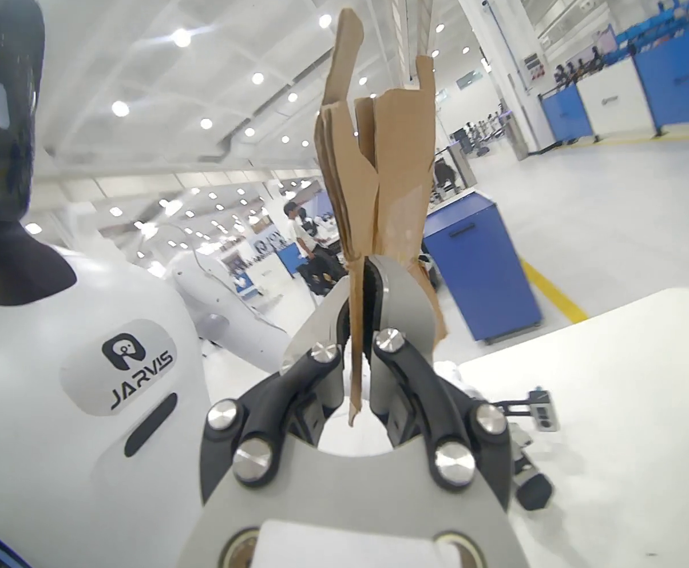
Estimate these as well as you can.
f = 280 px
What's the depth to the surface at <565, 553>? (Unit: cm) 34.3 centimetres, roughly.
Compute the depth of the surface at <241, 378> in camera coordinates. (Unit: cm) The depth is 331.2 centimetres.
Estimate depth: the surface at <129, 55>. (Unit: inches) Roughly 123.8 inches from the viewpoint.
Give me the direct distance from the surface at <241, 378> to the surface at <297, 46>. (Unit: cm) Approximately 526.5 centimetres.
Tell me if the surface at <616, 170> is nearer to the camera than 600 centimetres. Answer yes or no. yes
